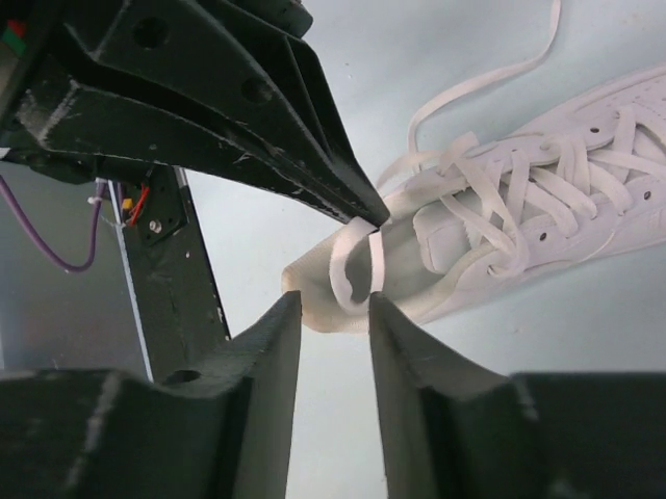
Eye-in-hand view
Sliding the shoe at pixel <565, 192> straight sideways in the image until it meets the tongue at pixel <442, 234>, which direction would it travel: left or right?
Left

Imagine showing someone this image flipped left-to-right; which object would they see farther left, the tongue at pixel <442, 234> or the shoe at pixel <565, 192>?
The shoe

